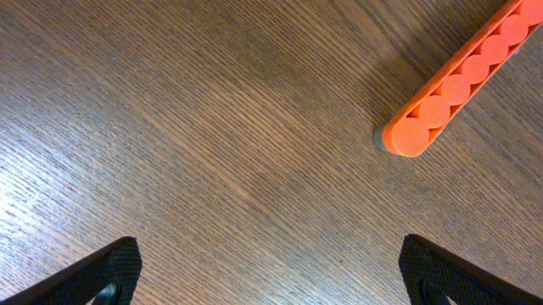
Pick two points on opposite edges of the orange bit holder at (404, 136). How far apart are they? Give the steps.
Physical size ~ 1.9 cm
Edges: (448, 61), (477, 90)
Apparent size = sqrt((477 - 448)**2 + (90 - 61)**2) = 41 px
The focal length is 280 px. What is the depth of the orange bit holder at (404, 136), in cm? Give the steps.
Depth = focal length * physical size / apparent size = 280 * 1.9 / 41 = 13.0 cm
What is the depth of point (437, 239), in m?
0.15
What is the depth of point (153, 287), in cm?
14.4
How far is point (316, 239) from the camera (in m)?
0.15
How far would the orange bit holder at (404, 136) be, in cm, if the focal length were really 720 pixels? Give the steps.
Depth = focal length * physical size / apparent size = 720 * 1.9 / 41 = 33.4 cm
